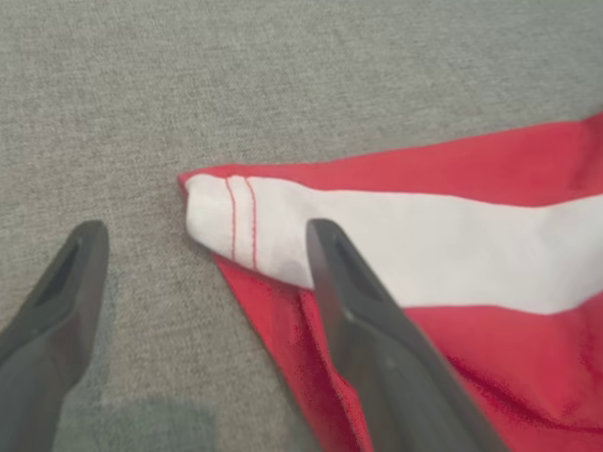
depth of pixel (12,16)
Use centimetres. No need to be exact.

15cm.

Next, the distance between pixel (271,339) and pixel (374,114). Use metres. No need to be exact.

0.08m.

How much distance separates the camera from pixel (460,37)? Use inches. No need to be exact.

8in.

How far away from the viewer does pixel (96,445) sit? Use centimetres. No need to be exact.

10cm.

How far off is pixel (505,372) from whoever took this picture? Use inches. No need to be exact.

5in.

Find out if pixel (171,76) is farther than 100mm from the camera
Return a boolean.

True

